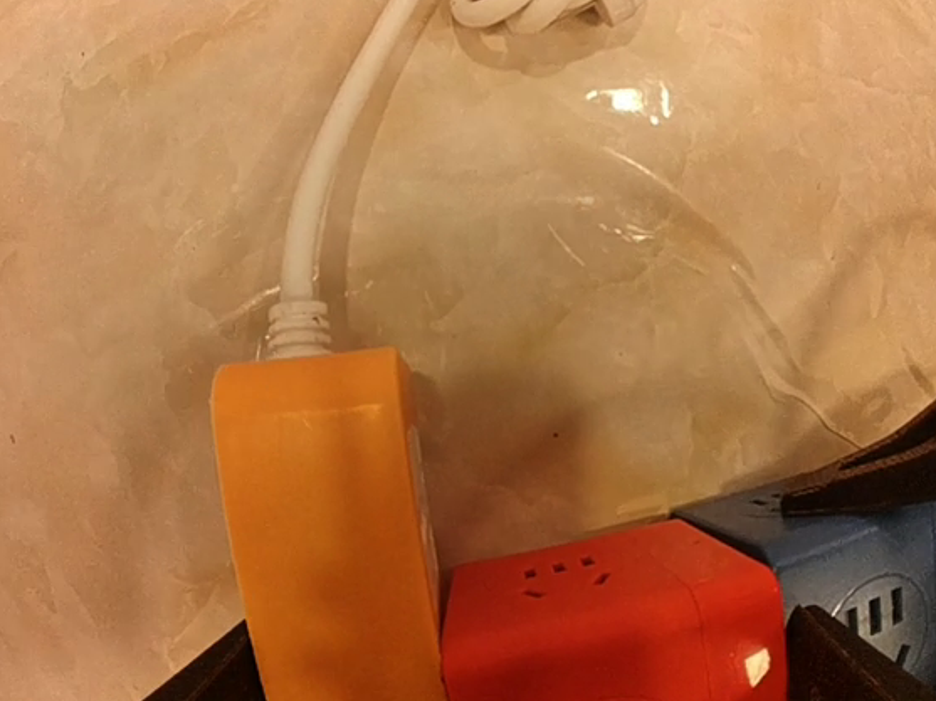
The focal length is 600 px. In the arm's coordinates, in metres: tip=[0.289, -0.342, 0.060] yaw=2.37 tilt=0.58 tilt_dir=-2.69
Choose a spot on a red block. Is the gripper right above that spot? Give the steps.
Red block: pixel (631, 644)
Where the gripper would land: (529, 653)
Offset right in the picture ≈ 0.014 m
Offset up in the picture ≈ 0.004 m
Picture right, in the arm's axes = (cos(yaw), sin(yaw)) = (cos(2.37), sin(2.37)) = (-0.717, 0.697)
Picture up, in the arm's axes = (-sin(yaw), cos(yaw)) = (-0.697, -0.717)
Move = offset right * picture right + offset up * picture up = 0.014 * (-0.717, 0.697) + 0.004 * (-0.697, -0.717) = (-0.013, 0.007) m
New position = tip + move = (0.289, -0.342) + (-0.013, 0.007) = (0.276, -0.335) m
Distance to move = sqrt((-0.013)^2 + 0.007^2) = 0.015 m
Lined up (within 0.02 m)? 0.015 < 0.02, so yes
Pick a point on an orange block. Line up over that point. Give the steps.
Orange block: pixel (316, 449)
Where the gripper would land: (529, 653)
Offset right in the picture ≈ -0.033 m
Offset up in the picture ≈ 0.037 m
Picture right, in the arm's axes = (cos(yaw), sin(yaw)) = (cos(2.37), sin(2.37)) = (-0.717, 0.697)
Picture up, in the arm's axes = (-sin(yaw), cos(yaw)) = (-0.697, -0.717)
Move = offset right * picture right + offset up * picture up = -0.033 * (-0.717, 0.697) + 0.037 * (-0.697, -0.717) = (-0.002, -0.050) m
New position = tip + move = (0.289, -0.342) + (-0.002, -0.050) = (0.287, -0.392) m
Distance to move = sqrt((-0.002)^2 + (-0.050)^2) = 0.050 m
Lined up to begin with (within 0.02 m)? 0.050 >= 0.02, so no
